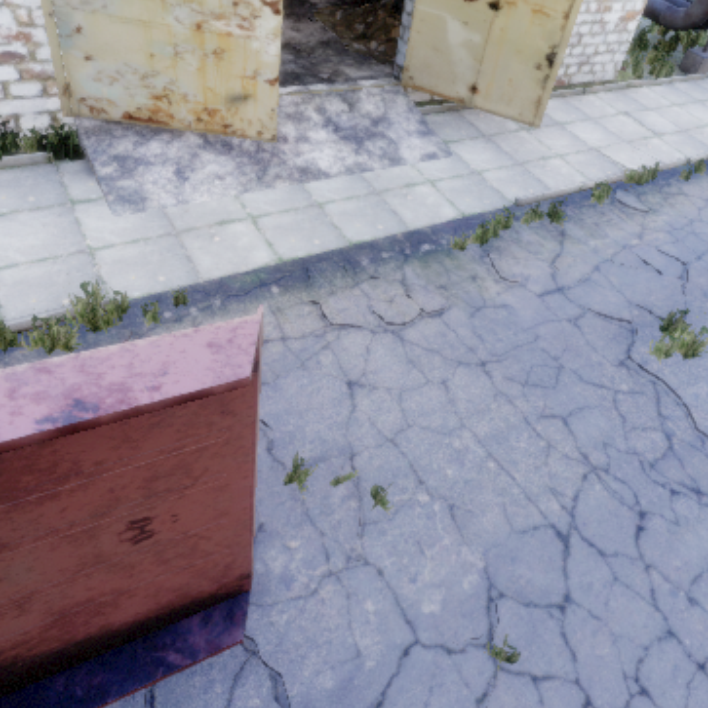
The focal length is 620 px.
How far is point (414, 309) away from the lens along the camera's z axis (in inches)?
303

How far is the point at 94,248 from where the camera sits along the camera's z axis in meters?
7.90

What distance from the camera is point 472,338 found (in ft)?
24.9

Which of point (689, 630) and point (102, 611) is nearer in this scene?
point (102, 611)

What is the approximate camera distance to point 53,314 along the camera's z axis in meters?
6.99

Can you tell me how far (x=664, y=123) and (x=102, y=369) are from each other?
44.4 feet

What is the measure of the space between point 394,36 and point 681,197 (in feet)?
21.6

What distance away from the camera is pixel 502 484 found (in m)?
6.31

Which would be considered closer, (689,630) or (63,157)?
(689,630)

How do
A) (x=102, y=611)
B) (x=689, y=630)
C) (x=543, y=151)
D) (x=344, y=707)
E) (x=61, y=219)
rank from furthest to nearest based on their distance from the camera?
(x=543, y=151) > (x=61, y=219) > (x=689, y=630) > (x=344, y=707) > (x=102, y=611)

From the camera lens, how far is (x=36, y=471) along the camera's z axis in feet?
10.7

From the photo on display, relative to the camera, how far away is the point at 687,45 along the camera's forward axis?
16.1 meters

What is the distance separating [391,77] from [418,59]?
0.84 meters

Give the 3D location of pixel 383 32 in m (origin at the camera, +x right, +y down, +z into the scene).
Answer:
(0.60, -6.73, 12.19)

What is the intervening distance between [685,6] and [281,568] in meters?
18.1

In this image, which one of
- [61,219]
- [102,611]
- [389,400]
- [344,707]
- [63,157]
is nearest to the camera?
[102,611]

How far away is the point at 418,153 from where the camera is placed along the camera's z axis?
33.7 feet

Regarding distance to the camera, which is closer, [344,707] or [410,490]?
[344,707]

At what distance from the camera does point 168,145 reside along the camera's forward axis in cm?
915

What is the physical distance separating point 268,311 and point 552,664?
4553mm

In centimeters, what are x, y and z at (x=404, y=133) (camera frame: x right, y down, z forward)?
(89, -388, 1046)

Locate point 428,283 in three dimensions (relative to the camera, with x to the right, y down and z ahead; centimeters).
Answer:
(100, -96, 815)

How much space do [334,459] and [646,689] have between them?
10.5ft
